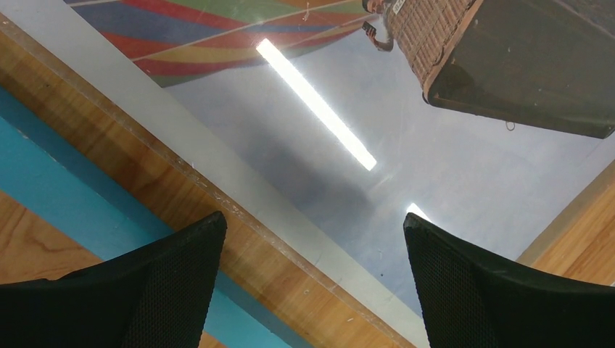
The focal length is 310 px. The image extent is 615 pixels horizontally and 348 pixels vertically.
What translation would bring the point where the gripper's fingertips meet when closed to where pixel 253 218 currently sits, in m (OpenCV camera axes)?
(-0.029, 0.002, 0.006)

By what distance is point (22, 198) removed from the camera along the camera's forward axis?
10.8 cm

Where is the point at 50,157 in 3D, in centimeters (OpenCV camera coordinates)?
(-9.1, -0.7, 10.7)

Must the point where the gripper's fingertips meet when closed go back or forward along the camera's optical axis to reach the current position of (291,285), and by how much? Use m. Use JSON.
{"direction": "forward", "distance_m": 0.026}

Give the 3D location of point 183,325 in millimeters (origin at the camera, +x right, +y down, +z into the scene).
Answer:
(-44, 50, 105)

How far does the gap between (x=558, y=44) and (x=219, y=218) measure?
0.700 feet

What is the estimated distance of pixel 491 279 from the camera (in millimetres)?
74

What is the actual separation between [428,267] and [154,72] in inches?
5.04

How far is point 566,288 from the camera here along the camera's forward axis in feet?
0.204

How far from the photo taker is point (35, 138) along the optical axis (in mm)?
107

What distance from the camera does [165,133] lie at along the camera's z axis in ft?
0.426

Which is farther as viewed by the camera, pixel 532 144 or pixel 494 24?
pixel 532 144

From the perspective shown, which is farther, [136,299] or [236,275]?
[236,275]

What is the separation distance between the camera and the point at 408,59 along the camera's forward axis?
0.155 m

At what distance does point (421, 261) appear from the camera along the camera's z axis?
0.122 metres

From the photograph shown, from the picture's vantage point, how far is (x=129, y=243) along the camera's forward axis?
4.85 inches

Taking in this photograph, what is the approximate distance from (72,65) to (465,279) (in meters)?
0.151

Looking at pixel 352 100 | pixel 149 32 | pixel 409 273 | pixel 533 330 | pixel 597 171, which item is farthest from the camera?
pixel 597 171

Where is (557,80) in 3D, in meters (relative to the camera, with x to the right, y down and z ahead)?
(0.149, -0.059, 0.189)

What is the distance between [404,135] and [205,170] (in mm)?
102

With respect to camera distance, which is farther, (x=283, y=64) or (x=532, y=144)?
(x=532, y=144)

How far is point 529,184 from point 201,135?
0.683 feet

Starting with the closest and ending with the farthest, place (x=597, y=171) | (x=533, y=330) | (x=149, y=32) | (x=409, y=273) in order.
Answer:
(x=533, y=330) → (x=149, y=32) → (x=409, y=273) → (x=597, y=171)

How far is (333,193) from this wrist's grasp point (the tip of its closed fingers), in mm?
21

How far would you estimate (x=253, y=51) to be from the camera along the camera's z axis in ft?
0.431

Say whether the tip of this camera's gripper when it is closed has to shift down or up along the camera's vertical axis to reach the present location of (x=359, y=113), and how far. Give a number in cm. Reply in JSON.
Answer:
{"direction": "up", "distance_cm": 5.0}

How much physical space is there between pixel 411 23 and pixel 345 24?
0.035 meters
